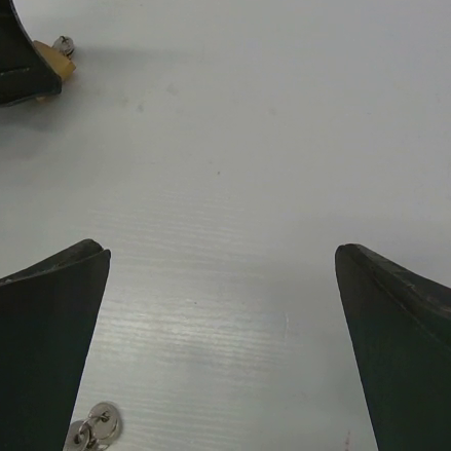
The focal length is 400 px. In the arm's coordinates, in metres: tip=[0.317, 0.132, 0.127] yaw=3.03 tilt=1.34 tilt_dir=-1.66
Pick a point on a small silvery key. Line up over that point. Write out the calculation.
Small silvery key: at (96, 433)
Going straight down, the gripper lands at: (237, 317)
Offset right in the image ≈ -0.083 m
Offset up in the image ≈ -0.067 m
Image right, in the arm's axes = (cos(yaw), sin(yaw)) = (cos(3.03), sin(3.03)) = (-0.994, 0.111)
Image up, in the arm's axes = (-sin(yaw), cos(yaw)) = (-0.111, -0.994)
Move = offset right * image right + offset up * image up = -0.083 * (-0.994, 0.111) + (-0.067) * (-0.111, -0.994) = (0.090, 0.057) m
Target = tip + move = (0.317, 0.132) + (0.090, 0.057) = (0.407, 0.189) m
Length of the move = sqrt(0.090^2 + 0.057^2) = 0.107 m
Lined up before the move (within 0.02 m)? 0.107 >= 0.02, so no
